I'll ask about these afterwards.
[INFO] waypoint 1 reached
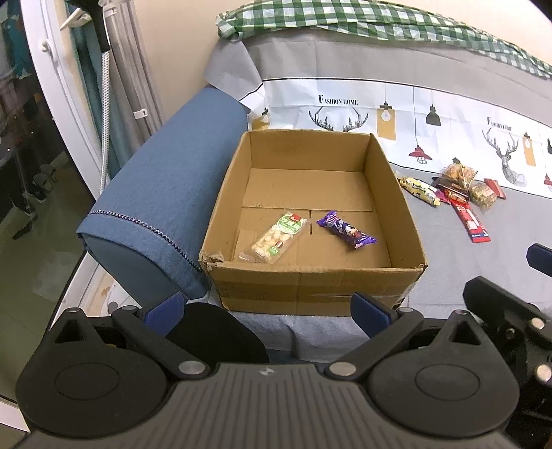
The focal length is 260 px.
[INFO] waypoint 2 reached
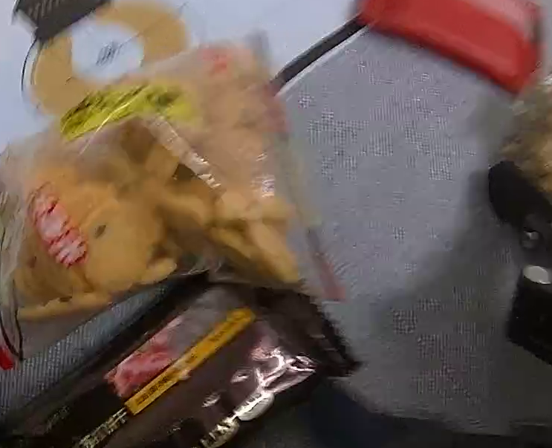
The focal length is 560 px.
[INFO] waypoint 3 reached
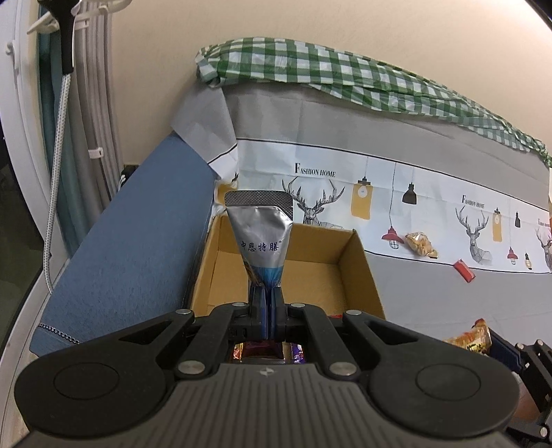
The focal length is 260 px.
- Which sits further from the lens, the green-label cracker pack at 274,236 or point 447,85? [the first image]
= point 447,85
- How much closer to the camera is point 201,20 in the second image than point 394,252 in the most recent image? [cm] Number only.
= 46.8
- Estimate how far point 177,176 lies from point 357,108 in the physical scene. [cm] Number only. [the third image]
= 50.5
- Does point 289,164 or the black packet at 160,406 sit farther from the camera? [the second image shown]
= point 289,164
